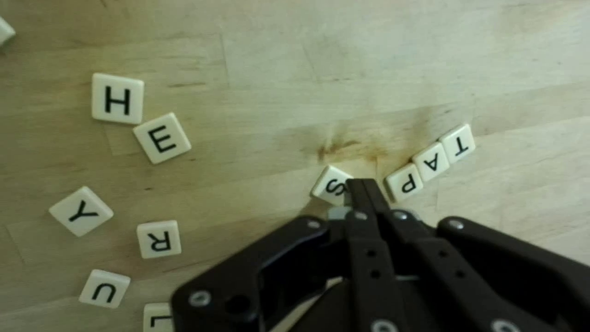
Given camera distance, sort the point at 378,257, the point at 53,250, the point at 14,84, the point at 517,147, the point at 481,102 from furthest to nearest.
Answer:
the point at 517,147 → the point at 481,102 → the point at 53,250 → the point at 14,84 → the point at 378,257

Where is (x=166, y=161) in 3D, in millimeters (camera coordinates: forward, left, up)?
(160, 62, 3)

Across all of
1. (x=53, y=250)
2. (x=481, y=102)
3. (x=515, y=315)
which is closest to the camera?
(x=515, y=315)

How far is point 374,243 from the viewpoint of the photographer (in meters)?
0.101

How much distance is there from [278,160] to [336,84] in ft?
0.156

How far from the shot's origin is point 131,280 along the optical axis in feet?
0.583

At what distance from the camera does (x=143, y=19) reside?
0.136 m

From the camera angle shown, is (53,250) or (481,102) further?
(481,102)

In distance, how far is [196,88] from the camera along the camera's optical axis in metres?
0.151

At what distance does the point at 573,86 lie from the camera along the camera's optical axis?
207 mm

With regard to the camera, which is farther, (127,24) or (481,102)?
(481,102)

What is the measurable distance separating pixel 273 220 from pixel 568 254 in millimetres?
249

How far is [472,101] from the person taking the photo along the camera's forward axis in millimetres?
192

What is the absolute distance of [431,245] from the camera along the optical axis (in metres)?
0.100

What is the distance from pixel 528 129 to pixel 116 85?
0.230 m

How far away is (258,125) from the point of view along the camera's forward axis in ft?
0.540

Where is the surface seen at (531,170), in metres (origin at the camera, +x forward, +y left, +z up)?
(0.225, -0.156, -0.002)

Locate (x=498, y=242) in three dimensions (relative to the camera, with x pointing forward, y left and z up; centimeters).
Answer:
(10.9, -6.5, -2.4)

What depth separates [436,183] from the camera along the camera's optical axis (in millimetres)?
207

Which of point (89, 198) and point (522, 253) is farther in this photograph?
point (89, 198)

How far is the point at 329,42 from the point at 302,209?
0.089 m

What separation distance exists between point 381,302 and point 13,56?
0.156 meters

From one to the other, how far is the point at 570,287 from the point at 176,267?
167mm
